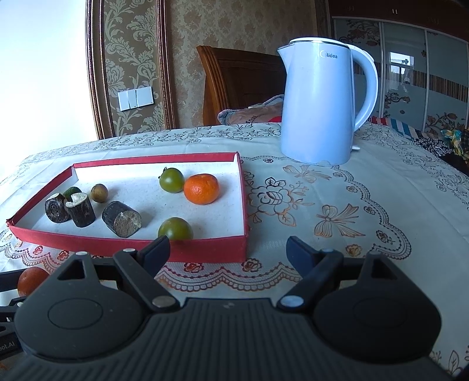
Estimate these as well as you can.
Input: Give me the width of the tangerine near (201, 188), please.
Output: 1.7 in.
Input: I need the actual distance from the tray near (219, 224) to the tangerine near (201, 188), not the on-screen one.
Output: 1.9 in.
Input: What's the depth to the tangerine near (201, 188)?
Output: 10.0 in.
